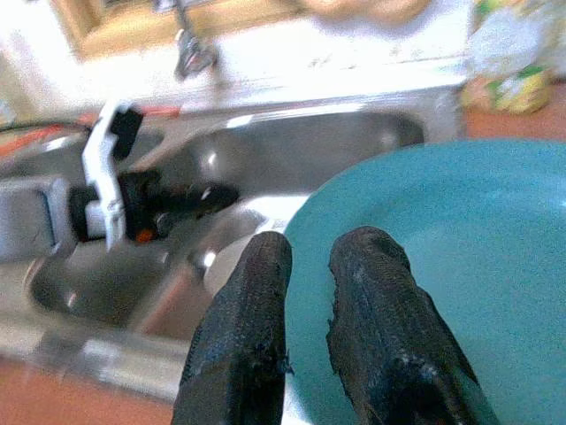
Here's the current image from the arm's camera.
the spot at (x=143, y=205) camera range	11.3 in
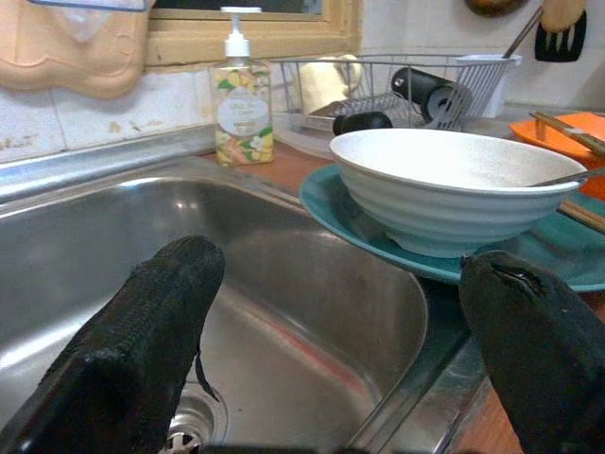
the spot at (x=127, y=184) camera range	17.0 in
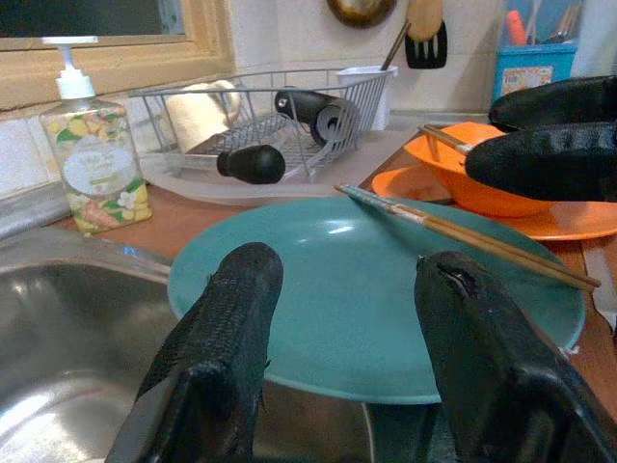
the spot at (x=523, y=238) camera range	10.5 in
